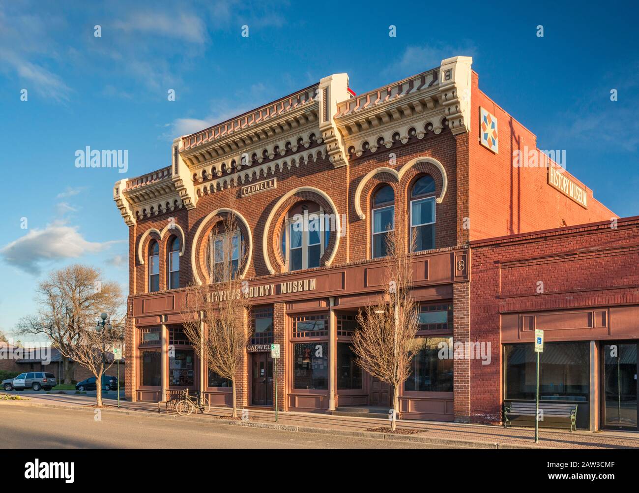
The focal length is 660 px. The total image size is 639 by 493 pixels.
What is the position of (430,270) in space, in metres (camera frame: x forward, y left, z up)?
(21.95, -3.69, -0.79)

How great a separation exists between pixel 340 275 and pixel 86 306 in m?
50.4

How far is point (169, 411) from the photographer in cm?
2702

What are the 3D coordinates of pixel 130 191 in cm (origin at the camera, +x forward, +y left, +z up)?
(3519, 1010, 292)

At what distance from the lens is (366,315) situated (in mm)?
24547

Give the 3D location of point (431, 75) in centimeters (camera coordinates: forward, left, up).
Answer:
(2236, -379, 580)

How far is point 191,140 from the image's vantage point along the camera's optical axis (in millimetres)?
31750

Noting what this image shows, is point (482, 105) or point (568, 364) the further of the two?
point (482, 105)

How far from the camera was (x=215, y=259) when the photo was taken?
30016mm

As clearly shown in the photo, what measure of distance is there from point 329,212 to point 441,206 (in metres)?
5.20

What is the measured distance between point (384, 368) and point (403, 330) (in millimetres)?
1281

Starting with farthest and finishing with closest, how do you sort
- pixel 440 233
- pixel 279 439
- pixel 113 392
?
pixel 113 392, pixel 440 233, pixel 279 439

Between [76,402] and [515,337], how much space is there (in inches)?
1003

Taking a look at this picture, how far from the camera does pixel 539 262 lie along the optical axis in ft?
64.7

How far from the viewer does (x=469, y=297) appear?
20938mm

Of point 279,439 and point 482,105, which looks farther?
point 482,105

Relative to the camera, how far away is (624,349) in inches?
714

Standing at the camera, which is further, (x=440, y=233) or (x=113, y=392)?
(x=113, y=392)

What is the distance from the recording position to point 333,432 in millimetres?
19516

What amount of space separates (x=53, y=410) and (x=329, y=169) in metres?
17.8

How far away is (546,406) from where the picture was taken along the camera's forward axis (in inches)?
752

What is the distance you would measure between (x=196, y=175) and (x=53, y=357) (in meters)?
56.1

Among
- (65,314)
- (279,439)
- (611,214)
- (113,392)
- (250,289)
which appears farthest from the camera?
(65,314)
